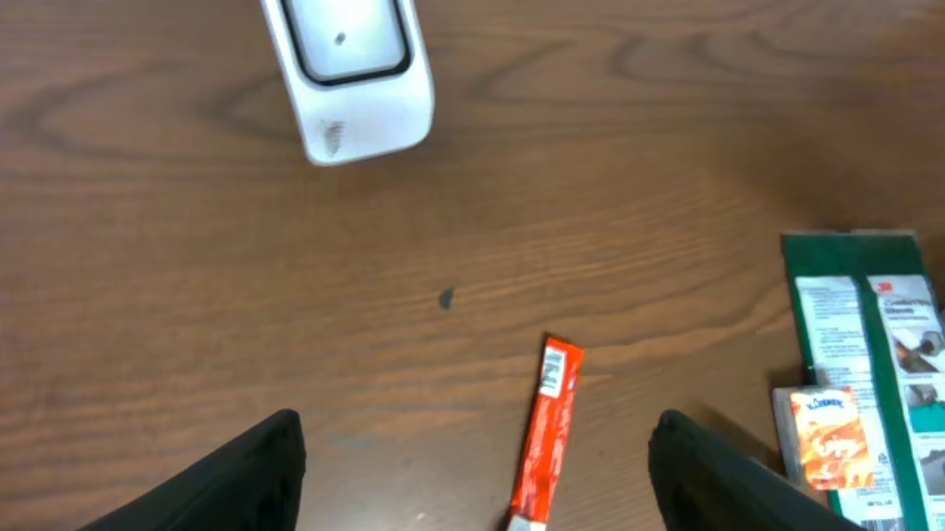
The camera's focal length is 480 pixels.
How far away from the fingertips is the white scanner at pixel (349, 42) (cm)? 27.6 centimetres
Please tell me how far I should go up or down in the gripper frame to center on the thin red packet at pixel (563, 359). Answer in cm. 14.2 centimetres down
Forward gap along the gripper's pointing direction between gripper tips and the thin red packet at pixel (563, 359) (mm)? 213 millimetres
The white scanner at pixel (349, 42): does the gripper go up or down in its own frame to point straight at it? Up
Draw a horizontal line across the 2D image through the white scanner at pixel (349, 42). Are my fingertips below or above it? Below
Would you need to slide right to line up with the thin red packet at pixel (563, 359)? Yes
